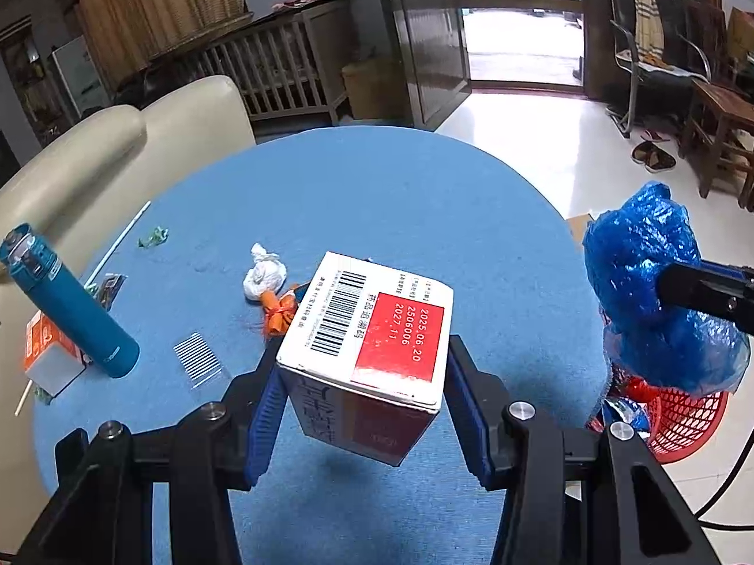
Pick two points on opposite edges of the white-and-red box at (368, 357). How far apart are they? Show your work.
Real size: about 4.6 cm
Edges: (288, 331), (444, 382)
Size in the image = sqrt((444 - 288)^2 + (382 - 331)^2) = 164 px
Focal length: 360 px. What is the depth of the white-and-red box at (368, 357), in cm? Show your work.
Depth = focal length * real size / size in the image = 360 * 4.6 / 164 = 10.1 cm
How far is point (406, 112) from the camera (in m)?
1.743
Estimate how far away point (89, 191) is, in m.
0.591
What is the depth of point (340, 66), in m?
2.079
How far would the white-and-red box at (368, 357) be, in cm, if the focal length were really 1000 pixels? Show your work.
Depth = focal length * real size / size in the image = 1000 * 4.6 / 164 = 28.0 cm
